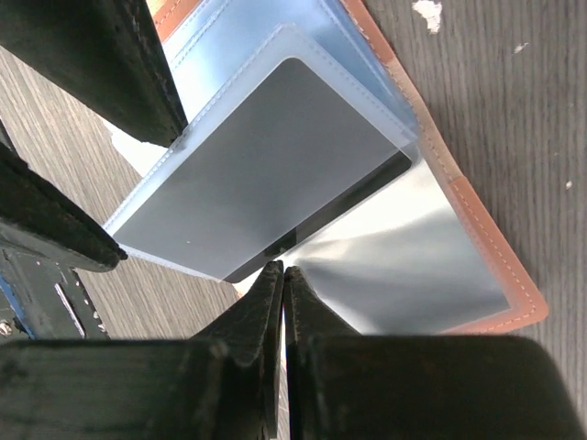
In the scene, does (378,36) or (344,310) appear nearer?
(378,36)

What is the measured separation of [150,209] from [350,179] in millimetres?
63

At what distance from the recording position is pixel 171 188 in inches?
4.73

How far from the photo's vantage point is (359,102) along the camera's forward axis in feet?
0.331

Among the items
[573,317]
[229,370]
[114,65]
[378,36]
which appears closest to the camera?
[229,370]

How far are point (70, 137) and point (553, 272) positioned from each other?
0.201 metres

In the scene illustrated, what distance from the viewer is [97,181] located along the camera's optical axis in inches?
7.15

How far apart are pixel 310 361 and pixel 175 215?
9.9 cm

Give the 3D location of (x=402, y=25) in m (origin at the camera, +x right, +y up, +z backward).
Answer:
(0.033, 0.058, -0.119)

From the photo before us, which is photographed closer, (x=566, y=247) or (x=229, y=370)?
(x=229, y=370)

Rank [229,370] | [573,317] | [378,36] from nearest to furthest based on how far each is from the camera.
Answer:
1. [229,370]
2. [378,36]
3. [573,317]

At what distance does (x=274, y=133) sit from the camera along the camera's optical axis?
0.354 ft

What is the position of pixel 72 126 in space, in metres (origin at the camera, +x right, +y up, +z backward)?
(-0.097, 0.041, -0.173)

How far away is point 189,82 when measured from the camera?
5.23 inches

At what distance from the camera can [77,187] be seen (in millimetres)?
188

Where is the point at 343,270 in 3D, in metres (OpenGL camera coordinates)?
(0.017, -0.018, -0.137)

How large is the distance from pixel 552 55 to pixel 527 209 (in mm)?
47

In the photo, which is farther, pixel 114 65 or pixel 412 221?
pixel 412 221

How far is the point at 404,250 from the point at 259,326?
0.061 m

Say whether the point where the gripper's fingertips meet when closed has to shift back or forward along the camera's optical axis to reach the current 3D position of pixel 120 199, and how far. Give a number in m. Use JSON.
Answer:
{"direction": "forward", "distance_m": 0.033}

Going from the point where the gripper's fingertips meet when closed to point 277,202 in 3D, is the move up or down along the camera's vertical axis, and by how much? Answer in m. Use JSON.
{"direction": "up", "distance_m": 0.026}

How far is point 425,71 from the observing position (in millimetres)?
122

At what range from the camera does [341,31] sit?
11.0 centimetres

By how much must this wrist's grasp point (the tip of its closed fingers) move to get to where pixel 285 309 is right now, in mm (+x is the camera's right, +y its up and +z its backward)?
(2, -4, 43)

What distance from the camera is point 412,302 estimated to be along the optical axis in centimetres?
13.2

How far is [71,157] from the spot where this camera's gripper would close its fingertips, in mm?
113

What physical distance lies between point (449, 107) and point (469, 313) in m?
0.066
